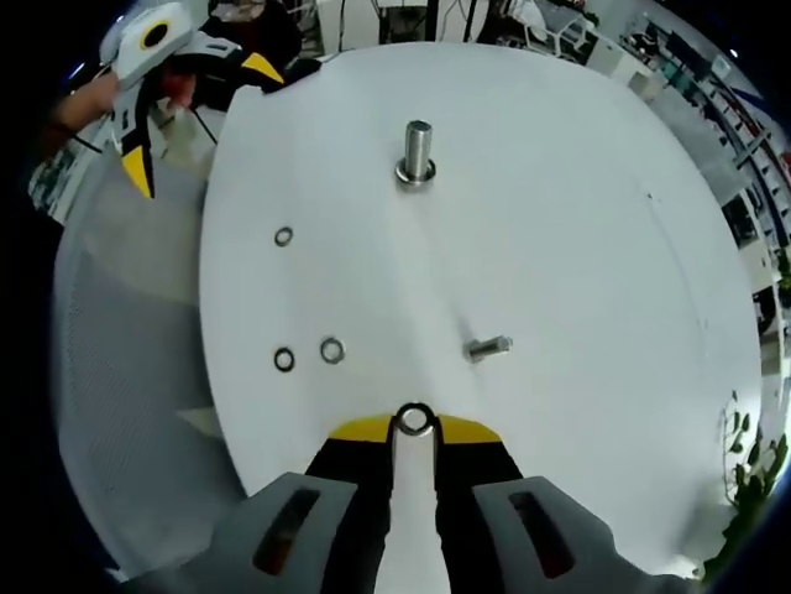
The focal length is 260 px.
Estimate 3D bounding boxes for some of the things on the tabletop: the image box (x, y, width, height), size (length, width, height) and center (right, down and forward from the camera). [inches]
- silver metal bolt: [465, 335, 48, 28]; [0.6, 0.4, 2.3]; [2.1, 1.2, 6.0] in
- silver metal bolt: [396, 120, 40, 67]; [1.3, 0.9, 2.6]; [0.6, -4.3, 7.5] in

